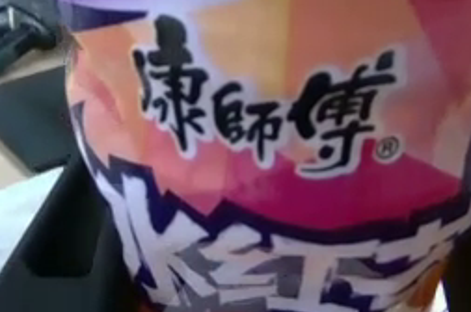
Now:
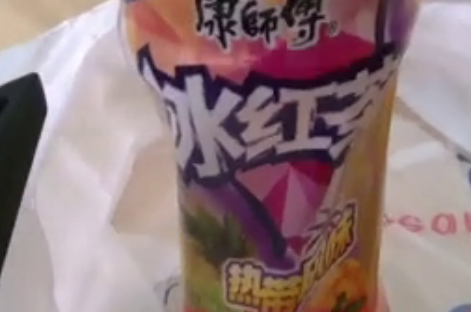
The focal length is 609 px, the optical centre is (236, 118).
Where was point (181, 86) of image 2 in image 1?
moved
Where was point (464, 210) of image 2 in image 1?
out of view
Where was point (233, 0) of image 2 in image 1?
moved
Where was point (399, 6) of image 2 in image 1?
moved
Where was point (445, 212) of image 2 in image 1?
out of view
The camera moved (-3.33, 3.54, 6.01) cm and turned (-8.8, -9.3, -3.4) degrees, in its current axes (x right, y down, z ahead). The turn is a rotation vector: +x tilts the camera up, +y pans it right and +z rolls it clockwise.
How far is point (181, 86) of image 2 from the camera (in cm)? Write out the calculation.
Same point in image 1: it moved, so can't triangulate
Depth ≈ 10.7 cm
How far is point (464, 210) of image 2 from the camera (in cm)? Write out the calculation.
Same point in image 1: out of view, so can't triangulate
Depth ≈ 23.8 cm
